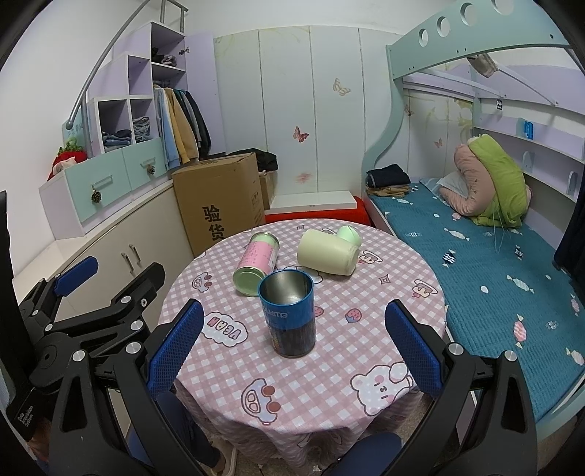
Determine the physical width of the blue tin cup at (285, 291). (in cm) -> 5.8
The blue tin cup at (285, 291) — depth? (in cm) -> 28.1
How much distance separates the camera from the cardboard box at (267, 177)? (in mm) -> 1561
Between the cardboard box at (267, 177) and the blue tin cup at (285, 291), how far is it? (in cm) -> 138.3
